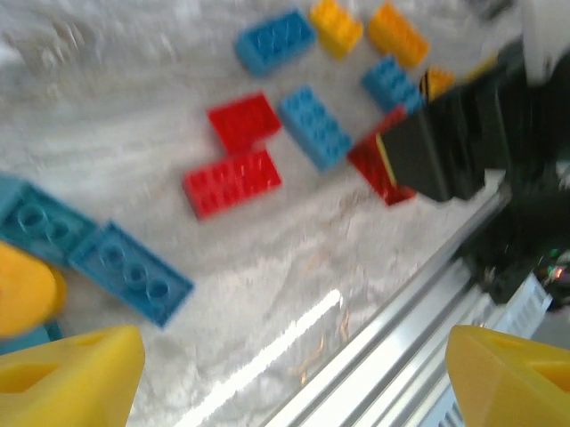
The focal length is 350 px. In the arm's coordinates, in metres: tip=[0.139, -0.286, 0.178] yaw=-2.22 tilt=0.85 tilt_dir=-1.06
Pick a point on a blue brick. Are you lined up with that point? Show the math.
Blue brick: at (109, 257)
Where the gripper would land, going straight down: (197, 333)
Gap right in the picture ≈ -0.056 m
Gap up in the picture ≈ 0.041 m
Picture right, in the arm's axes = (cos(yaw), sin(yaw)) = (cos(-2.22), sin(-2.22)) = (-0.605, -0.797)
Picture up, in the arm's axes = (-sin(yaw), cos(yaw)) = (0.797, -0.605)
Move = gap right · picture right + gap up · picture up = -0.056 · (-0.605, -0.797) + 0.041 · (0.797, -0.605) = (0.067, 0.020) m
Goal = tip + move = (0.139, -0.286) + (0.067, 0.020) = (0.206, -0.266) m
Length of the move = √(0.067² + 0.020²) = 0.070 m
Lined up (within 0.02 m)? 0.070 ≥ 0.02, so no
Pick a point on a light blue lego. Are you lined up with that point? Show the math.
Light blue lego: at (305, 117)
Where the gripper would land, going straight down: (197, 333)
Gap right in the picture ≈ 0.065 m
Gap up in the picture ≈ 0.159 m
Picture right, in the arm's axes = (cos(yaw), sin(yaw)) = (cos(-2.22), sin(-2.22)) = (-0.605, -0.797)
Picture up, in the arm's axes = (-sin(yaw), cos(yaw)) = (0.797, -0.605)
Move = gap right · picture right + gap up · picture up = 0.065 · (-0.605, -0.797) + 0.159 · (0.797, -0.605) = (0.087, -0.148) m
Goal = tip + move = (0.139, -0.286) + (0.087, -0.148) = (0.226, -0.434) m
Length of the move = √(0.087² + (-0.148)²) = 0.172 m
Lined up (within 0.02 m)? 0.172 ≥ 0.02, so no
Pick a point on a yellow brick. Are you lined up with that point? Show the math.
Yellow brick: at (393, 35)
Where the gripper would land, going straight down: (197, 333)
Gap right in the picture ≈ 0.154 m
Gap up in the picture ≈ 0.268 m
Picture right, in the arm's axes = (cos(yaw), sin(yaw)) = (cos(-2.22), sin(-2.22)) = (-0.605, -0.797)
Picture up, in the arm's axes = (-sin(yaw), cos(yaw)) = (0.797, -0.605)
Move = gap right · picture right + gap up · picture up = 0.154 · (-0.605, -0.797) + 0.268 · (0.797, -0.605) = (0.120, -0.285) m
Goal = tip + move = (0.139, -0.286) + (0.120, -0.285) = (0.259, -0.571) m
Length of the move = √(0.120² + (-0.285)²) = 0.309 m
Lined up (within 0.02 m)? 0.309 ≥ 0.02, so no
